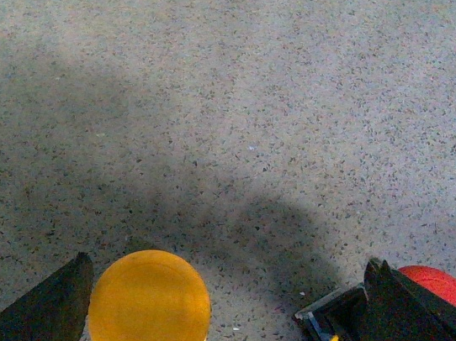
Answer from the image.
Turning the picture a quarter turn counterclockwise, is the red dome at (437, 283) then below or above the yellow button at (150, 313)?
above
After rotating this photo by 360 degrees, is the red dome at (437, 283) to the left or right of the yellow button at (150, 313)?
right
